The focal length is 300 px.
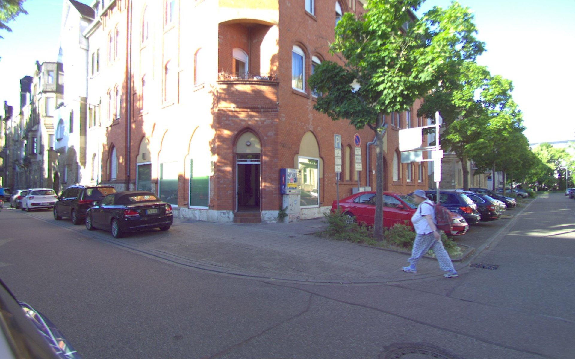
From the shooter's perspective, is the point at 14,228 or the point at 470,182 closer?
the point at 14,228

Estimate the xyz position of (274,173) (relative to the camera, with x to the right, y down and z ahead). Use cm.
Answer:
(-34, -20, 1215)

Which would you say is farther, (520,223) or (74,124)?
(74,124)

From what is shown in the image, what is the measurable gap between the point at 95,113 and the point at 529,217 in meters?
29.5

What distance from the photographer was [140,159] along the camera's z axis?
1705 cm

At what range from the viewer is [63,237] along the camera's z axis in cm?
979

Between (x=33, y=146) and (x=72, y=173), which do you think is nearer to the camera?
(x=72, y=173)

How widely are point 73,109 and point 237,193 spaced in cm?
2038

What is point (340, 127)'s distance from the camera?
1600cm

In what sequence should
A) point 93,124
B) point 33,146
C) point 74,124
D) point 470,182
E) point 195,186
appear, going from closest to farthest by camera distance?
point 195,186 < point 93,124 < point 74,124 < point 33,146 < point 470,182

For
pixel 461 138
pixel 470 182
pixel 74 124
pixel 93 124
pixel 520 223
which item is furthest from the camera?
pixel 470 182

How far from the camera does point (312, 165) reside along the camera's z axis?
14.3 m

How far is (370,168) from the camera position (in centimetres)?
1814

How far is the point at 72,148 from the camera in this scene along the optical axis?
24390 mm

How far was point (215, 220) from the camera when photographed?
1212cm

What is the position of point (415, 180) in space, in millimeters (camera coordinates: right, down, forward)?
(10701, 148, 24085)

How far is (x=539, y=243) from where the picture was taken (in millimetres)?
8800

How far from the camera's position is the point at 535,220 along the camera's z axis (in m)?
15.0

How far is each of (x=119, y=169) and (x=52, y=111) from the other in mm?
16639

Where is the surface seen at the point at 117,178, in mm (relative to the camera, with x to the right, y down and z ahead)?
(-10264, 9, 18495)

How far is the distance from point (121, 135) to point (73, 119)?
10.8 metres

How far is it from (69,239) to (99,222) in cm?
96

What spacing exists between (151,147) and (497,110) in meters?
19.6
